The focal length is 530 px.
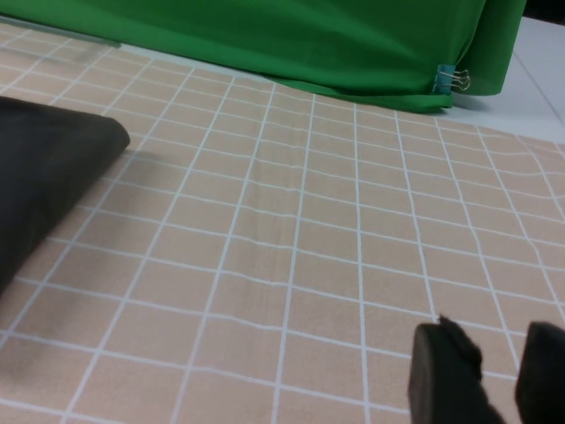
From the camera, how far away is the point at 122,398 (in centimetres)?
26.9

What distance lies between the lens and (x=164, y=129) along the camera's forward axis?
50.8cm

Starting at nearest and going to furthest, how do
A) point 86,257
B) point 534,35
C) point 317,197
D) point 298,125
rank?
point 86,257
point 317,197
point 298,125
point 534,35

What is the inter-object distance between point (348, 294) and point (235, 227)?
101mm

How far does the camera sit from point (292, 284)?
0.359 meters

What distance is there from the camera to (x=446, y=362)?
9.3 cm

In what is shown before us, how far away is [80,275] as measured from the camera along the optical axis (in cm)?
33.4

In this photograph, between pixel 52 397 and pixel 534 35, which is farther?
pixel 534 35

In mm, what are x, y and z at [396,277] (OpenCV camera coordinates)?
(82, 47, 379)

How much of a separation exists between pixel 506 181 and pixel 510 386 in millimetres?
267

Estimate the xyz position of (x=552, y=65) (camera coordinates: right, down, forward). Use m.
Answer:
(0.451, -0.244, 0.894)

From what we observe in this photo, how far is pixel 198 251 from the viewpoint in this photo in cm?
37.1

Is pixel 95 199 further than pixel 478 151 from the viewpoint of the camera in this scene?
No

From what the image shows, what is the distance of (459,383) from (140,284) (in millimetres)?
276

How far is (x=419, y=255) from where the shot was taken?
405 millimetres

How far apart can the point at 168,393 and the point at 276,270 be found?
0.120 m

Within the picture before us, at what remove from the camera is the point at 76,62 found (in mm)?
604

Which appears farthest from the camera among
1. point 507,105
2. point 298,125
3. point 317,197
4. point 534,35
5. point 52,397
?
point 534,35

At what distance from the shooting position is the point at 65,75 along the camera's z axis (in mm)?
573

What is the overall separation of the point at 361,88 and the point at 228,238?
1.051 feet

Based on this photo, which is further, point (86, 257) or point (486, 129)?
point (486, 129)

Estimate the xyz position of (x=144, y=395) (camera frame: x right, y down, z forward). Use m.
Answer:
(-0.070, 0.094, 0.273)

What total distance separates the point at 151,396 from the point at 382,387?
12.6 centimetres
